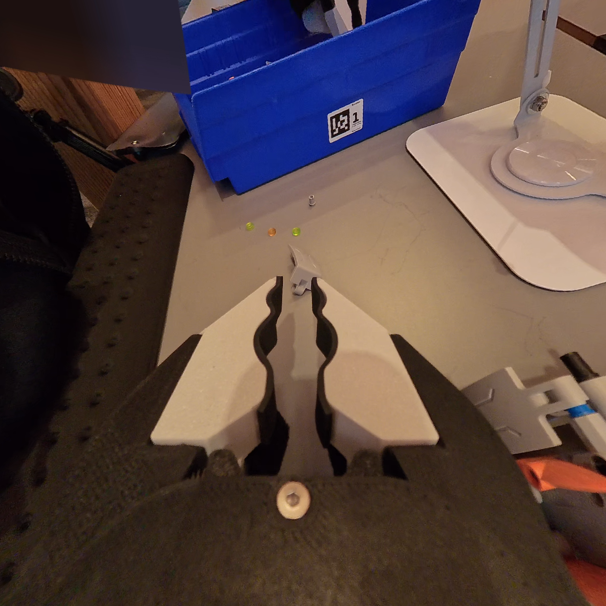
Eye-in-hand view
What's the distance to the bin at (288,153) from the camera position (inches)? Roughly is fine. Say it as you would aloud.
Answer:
Twelve inches
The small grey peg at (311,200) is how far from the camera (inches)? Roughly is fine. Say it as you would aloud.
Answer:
Eleven inches
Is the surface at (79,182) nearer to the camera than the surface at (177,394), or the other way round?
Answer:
The surface at (177,394)
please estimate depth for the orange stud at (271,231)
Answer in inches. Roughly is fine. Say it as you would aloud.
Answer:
Eleven inches
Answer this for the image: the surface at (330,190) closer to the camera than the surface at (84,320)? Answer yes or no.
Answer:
No
